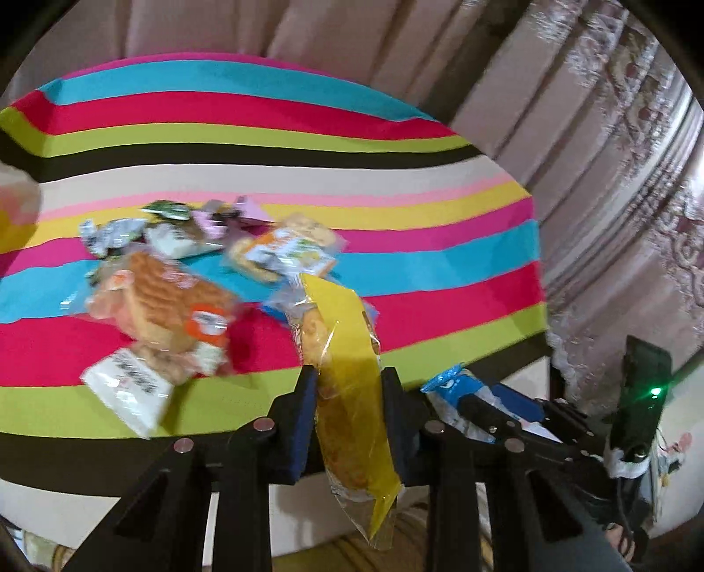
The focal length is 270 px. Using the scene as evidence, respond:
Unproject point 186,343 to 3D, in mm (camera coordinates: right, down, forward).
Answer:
(-111, 31, 160)

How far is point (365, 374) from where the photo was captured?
0.379 feet

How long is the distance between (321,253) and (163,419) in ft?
0.705

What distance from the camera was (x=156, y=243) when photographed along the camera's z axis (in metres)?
0.209

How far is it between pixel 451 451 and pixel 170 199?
0.371 metres

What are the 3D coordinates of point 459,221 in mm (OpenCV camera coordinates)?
(174, -121, 391)

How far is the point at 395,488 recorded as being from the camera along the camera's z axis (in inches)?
3.80

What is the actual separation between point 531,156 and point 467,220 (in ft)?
0.907

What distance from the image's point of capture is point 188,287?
0.548 feet

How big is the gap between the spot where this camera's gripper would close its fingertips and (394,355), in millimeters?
160

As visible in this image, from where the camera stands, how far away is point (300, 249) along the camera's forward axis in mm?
262

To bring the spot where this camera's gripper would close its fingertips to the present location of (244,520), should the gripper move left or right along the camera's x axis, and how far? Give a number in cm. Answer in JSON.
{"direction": "left", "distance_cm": 2.3}

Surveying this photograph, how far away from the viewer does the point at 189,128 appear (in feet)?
1.002

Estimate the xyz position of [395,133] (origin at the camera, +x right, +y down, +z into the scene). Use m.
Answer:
(0.091, -0.324, 0.457)

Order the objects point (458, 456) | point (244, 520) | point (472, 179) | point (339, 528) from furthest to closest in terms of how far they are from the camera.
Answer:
point (472, 179), point (339, 528), point (458, 456), point (244, 520)

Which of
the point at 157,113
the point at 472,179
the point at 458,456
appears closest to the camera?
the point at 458,456

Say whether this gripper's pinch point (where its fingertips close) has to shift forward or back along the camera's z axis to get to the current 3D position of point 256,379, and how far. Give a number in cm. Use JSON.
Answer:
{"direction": "forward", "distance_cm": 8.0}

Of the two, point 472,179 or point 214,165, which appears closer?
point 214,165

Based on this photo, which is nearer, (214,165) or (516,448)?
(516,448)

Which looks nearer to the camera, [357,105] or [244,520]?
[244,520]

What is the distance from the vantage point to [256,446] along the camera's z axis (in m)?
0.066

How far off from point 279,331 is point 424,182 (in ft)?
1.146

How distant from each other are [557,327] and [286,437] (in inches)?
75.72

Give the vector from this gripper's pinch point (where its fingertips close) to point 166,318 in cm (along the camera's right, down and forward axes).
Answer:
(-12.3, -2.1, 2.3)

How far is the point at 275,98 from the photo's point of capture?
36.2 cm

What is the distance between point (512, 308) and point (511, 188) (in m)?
0.198

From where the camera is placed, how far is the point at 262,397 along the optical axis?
0.667 feet
